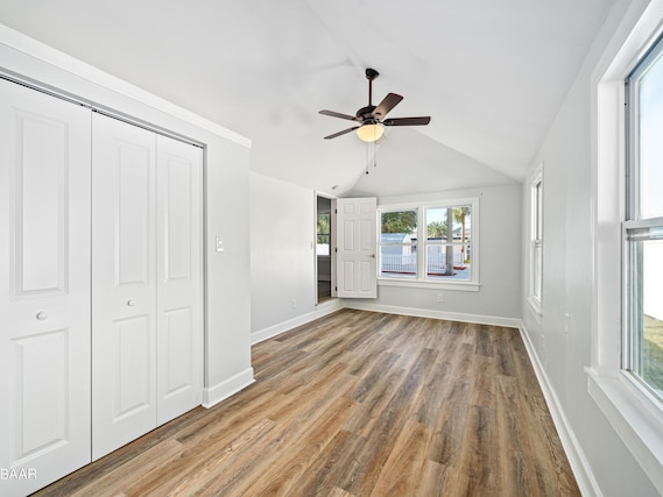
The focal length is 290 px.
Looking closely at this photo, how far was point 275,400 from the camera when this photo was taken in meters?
2.39

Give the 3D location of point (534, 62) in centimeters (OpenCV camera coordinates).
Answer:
(112, -104, 168)

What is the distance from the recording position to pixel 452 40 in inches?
67.3

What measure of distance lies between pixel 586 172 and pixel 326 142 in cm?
285

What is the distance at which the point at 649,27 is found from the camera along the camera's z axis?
3.47 ft

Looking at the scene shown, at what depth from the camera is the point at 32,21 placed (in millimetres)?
1349

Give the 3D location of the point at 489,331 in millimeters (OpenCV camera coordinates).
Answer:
(2332, 1229, 4460)

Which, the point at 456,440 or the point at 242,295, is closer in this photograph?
the point at 456,440

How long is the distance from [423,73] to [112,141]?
7.31 ft

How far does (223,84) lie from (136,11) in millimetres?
703

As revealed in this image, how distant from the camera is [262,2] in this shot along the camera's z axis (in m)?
1.82

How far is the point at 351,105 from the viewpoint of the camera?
10.7ft

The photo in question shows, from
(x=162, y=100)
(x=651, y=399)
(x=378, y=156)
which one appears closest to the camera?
(x=651, y=399)

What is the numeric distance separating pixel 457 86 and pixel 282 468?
2.83 metres

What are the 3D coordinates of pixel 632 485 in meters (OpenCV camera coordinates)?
(1.06, 0.85, 1.10)

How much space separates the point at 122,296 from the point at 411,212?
473cm

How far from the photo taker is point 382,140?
14.5 feet

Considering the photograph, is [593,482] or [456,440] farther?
[456,440]

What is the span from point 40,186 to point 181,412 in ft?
5.82

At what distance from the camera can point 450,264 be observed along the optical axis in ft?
17.1

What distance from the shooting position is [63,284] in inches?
60.5

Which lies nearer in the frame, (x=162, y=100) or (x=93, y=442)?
(x=93, y=442)

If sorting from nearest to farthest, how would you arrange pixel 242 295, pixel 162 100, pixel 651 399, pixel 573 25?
pixel 651 399 < pixel 573 25 < pixel 162 100 < pixel 242 295
